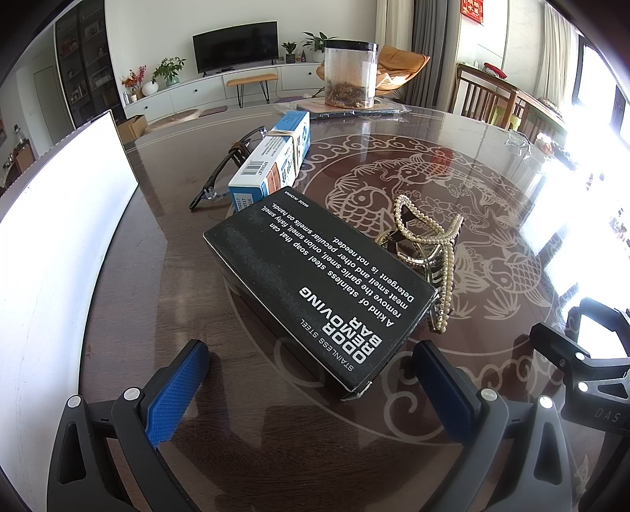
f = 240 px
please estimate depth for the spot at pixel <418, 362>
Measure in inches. Approximately 4.0 inches.
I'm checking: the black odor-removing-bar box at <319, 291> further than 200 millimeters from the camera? no
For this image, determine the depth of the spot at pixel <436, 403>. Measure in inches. It's 3.2 inches away.
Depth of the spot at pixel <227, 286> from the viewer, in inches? About 5.4 inches from the camera.
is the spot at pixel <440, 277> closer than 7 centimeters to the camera no
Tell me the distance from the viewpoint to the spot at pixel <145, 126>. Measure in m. Roughly 1.829 meters.
